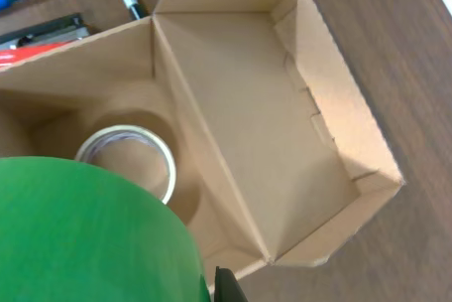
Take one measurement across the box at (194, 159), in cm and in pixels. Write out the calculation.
Actual size ≈ 19.3 cm
Edges: (132, 22), (247, 274)
Size in the image = √((247 - 132)² + (274 - 22)²) = 277 px
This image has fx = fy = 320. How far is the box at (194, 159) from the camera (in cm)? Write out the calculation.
Distance from the camera = focal length × actual size / size in the image = 320 × 19.3 / 277 = 22.3 cm
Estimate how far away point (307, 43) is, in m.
0.285
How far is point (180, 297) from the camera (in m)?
0.068
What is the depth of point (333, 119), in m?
0.291
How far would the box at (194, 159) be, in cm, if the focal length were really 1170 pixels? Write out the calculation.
Distance from the camera = focal length × actual size / size in the image = 1170 × 19.3 / 277 = 81.5 cm
